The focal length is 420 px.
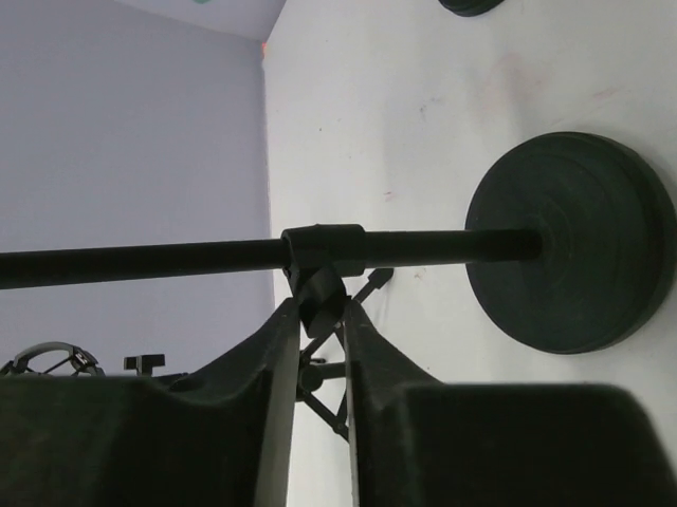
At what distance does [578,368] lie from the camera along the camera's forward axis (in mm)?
217

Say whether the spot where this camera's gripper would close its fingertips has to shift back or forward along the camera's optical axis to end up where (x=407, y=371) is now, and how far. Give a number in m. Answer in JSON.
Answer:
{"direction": "back", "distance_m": 0.065}

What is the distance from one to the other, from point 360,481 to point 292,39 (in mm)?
650

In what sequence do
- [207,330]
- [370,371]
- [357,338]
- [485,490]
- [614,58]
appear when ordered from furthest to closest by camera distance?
1. [207,330]
2. [614,58]
3. [357,338]
4. [370,371]
5. [485,490]

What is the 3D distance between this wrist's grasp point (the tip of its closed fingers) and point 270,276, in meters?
0.524

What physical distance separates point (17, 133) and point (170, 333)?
333 mm

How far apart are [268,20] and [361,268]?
698 millimetres

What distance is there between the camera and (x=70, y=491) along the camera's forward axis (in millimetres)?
30

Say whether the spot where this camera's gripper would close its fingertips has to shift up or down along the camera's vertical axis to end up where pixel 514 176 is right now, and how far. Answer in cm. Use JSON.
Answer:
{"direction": "up", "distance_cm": 6.5}

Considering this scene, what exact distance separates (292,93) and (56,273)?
52.6 centimetres

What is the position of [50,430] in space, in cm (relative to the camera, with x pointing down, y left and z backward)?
(1.3, 2.2, -3.2)

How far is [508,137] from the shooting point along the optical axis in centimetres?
26.2

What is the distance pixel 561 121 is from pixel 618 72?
0.112ft

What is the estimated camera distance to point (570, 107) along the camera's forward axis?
0.226 metres

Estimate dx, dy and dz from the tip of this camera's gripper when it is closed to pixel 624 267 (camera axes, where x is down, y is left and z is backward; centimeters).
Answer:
(-1.5, -13.4, -3.5)

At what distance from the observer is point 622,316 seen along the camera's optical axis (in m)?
0.185

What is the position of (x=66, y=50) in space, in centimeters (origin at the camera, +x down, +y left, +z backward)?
(-30.5, 40.2, -59.8)

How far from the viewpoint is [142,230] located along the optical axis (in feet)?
1.935

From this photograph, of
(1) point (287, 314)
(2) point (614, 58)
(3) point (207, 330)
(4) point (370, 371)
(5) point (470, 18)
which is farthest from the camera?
(3) point (207, 330)

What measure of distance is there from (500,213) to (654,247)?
8.1 centimetres

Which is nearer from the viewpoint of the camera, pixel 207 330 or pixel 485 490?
pixel 485 490

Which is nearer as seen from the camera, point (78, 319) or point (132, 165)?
point (78, 319)

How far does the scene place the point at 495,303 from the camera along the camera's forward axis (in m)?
0.246

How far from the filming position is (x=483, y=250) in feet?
0.661

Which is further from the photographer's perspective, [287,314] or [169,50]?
[169,50]

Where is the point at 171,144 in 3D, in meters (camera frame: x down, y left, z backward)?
(-0.178, 0.263, -0.640)

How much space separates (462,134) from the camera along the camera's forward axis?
0.298m
